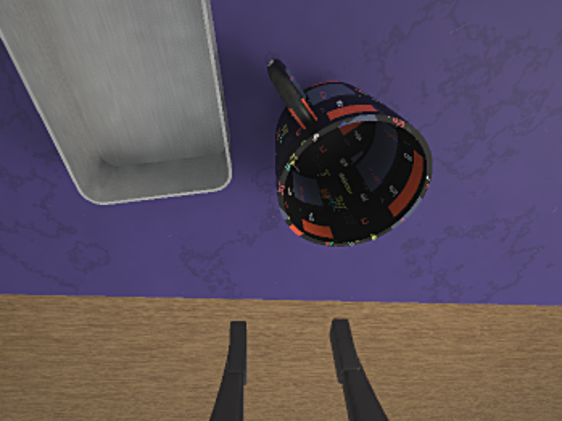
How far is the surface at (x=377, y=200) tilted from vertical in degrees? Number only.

5

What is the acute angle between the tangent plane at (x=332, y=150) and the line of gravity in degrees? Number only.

90

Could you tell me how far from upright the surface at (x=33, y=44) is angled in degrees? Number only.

0

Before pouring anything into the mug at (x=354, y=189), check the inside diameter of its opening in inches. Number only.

3.6

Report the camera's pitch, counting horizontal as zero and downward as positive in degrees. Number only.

52

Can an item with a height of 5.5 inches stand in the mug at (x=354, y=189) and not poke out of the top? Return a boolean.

false

